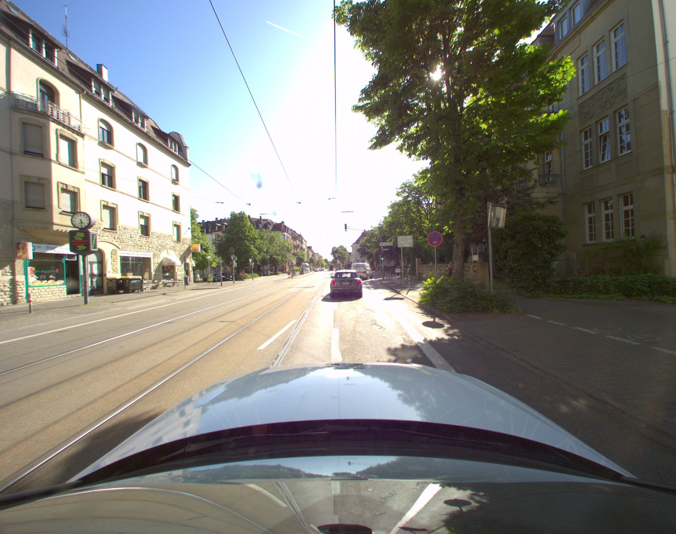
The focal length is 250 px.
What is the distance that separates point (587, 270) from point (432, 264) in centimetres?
950

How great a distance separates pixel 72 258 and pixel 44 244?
6.21 ft

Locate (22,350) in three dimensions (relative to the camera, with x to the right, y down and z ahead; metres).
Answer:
(-6.90, 1.81, 5.44)

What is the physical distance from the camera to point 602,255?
38.3ft

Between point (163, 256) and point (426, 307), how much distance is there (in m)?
28.1

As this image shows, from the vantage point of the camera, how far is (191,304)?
488 inches

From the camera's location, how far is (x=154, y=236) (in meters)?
25.7

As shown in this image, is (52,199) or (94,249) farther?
(52,199)

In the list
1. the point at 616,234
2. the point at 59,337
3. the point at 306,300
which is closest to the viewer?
the point at 59,337

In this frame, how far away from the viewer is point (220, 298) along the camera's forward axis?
1463cm

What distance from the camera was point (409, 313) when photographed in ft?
26.7

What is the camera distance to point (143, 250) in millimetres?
24091

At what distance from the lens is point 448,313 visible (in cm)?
776

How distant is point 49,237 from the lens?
1581 cm

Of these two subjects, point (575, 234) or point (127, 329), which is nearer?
point (127, 329)

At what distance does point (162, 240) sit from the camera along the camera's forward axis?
26829 mm

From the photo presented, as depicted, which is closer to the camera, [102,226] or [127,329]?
[127,329]

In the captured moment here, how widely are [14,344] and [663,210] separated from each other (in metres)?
22.2

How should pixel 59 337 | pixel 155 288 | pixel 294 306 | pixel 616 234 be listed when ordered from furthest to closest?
pixel 155 288 → pixel 616 234 → pixel 294 306 → pixel 59 337

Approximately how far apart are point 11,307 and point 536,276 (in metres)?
24.6

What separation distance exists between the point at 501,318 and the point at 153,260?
2985 cm

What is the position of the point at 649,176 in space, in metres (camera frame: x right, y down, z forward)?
(13.32, -3.81, 10.97)

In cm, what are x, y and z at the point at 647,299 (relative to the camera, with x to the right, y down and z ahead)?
(986, 110, 818)
